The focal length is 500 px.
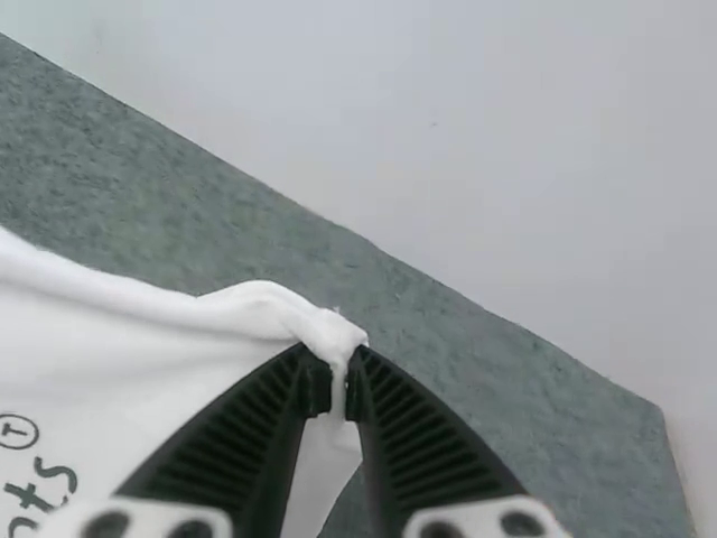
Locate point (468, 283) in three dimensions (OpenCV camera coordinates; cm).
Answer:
(9.5, 1.3, 48.6)

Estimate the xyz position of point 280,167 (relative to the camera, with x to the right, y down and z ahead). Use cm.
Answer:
(-7.6, -8.6, 42.8)

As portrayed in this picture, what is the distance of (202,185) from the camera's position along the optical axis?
399 mm

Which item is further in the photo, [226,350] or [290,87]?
[290,87]

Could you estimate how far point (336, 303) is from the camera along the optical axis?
1.311 feet

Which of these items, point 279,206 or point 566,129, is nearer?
point 566,129

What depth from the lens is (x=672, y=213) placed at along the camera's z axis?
1.315ft

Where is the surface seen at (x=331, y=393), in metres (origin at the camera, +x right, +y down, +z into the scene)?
(-0.010, 0.031, 0.127)

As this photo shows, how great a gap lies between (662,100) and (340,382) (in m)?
0.331

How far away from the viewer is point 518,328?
0.512 metres

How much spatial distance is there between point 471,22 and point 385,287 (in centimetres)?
21.5

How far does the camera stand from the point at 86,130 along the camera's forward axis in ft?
1.215

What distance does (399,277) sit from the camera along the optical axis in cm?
46.1

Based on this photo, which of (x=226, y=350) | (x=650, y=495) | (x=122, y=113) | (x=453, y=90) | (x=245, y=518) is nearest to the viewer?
(x=245, y=518)

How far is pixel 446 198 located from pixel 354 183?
0.079 meters

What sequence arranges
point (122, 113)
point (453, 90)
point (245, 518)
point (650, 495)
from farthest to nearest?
point (650, 495), point (122, 113), point (453, 90), point (245, 518)

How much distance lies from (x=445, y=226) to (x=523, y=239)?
0.069 m

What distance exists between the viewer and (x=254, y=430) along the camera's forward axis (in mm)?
97

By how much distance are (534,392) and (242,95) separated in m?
0.358

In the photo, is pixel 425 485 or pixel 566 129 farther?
pixel 566 129

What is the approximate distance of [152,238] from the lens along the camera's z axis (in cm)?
34.6

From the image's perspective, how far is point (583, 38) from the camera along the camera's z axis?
0.327 m

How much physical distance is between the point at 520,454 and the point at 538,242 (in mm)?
178
